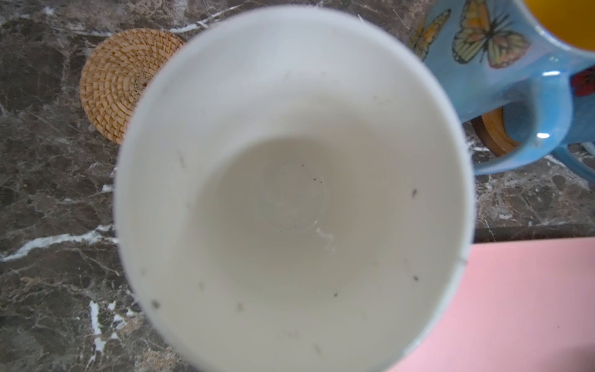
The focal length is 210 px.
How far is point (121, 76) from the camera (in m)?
0.189
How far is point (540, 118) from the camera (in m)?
0.110
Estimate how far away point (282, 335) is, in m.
0.069
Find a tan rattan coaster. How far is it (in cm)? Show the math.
Location: (122, 80)
Endpoints: (90, 122), (149, 28)
Span in pixels = √((149 − 90)² + (122 − 28)²) = 111 px
Physical span ≈ 9.6 cm
Distance = focal length × physical span / span in pixels = 210 × 9.6 / 111 = 18.2 cm
